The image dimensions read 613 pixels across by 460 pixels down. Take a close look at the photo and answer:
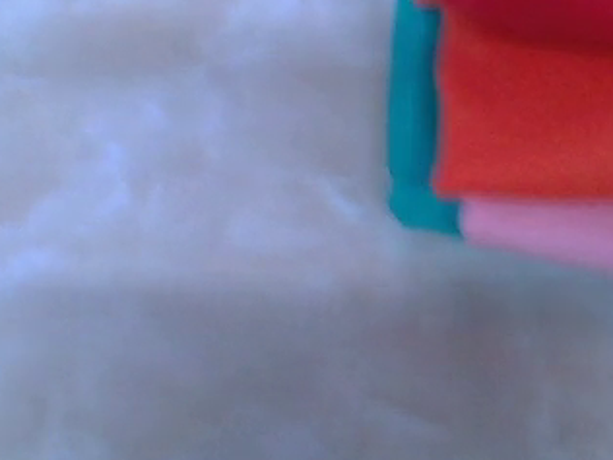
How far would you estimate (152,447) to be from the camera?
17.3 centimetres

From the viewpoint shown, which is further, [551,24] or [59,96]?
[59,96]

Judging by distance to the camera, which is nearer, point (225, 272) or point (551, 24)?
point (551, 24)

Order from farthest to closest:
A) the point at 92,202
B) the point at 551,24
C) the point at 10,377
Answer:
the point at 92,202 > the point at 10,377 > the point at 551,24

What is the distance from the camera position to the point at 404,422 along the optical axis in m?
0.181

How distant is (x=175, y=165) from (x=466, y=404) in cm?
10.0

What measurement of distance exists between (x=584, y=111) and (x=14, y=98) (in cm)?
15.7

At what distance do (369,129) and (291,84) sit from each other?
0.092 feet

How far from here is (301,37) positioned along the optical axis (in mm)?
242

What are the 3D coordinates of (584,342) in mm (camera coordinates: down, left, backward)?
(28, -69, -195)

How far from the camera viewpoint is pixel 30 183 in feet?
0.675

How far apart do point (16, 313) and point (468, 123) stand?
0.117m

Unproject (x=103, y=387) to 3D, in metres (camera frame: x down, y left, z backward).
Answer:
(0.037, 0.048, -0.179)

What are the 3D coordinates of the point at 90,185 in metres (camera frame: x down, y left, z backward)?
(-0.012, 0.060, -0.207)

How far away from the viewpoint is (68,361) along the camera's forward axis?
18.1 cm

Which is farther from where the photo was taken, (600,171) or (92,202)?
(92,202)

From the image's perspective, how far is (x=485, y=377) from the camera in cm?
18.8

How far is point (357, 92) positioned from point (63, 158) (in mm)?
89

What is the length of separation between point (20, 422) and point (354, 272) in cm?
8.9

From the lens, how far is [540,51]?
6.35 inches

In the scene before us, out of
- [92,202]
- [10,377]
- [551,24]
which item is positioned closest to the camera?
[551,24]

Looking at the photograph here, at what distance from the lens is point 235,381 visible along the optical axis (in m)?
0.183

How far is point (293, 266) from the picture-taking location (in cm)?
20.0
